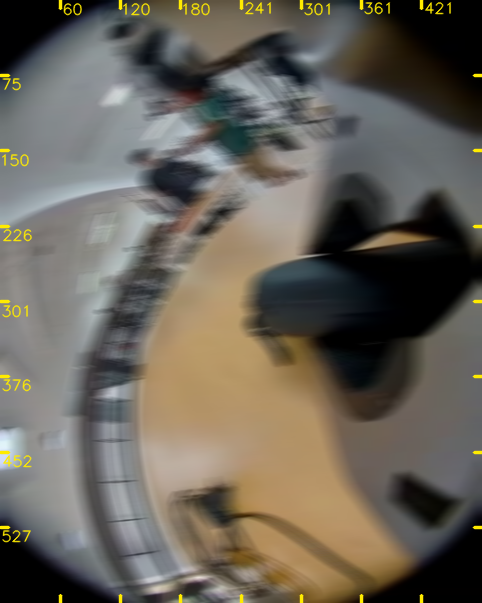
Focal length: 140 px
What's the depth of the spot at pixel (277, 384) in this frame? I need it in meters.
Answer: 0.120
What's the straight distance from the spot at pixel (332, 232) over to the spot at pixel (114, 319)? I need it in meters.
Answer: 1.168
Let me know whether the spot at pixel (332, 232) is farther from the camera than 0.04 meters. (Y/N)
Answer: Y
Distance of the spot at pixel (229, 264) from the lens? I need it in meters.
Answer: 0.278
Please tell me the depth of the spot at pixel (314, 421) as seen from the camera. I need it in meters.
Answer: 0.083
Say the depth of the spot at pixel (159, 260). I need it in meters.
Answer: 1.559
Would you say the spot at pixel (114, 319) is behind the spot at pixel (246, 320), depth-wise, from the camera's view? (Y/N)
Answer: Y
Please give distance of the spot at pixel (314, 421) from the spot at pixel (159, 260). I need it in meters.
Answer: 1.889
